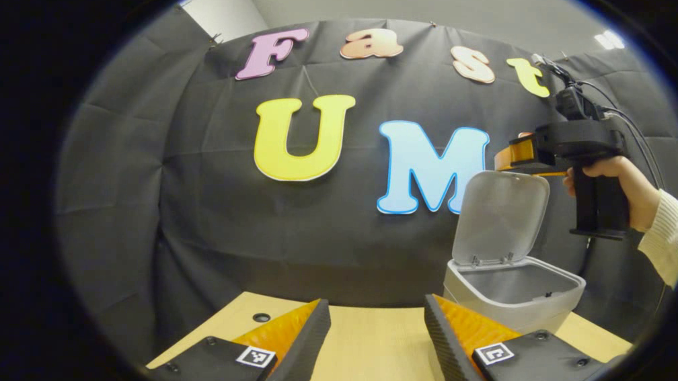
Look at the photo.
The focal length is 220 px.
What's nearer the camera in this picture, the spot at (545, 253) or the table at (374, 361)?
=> The table at (374, 361).
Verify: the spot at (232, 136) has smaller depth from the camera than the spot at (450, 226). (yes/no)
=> No.
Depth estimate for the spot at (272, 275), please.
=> Roughly 696mm.
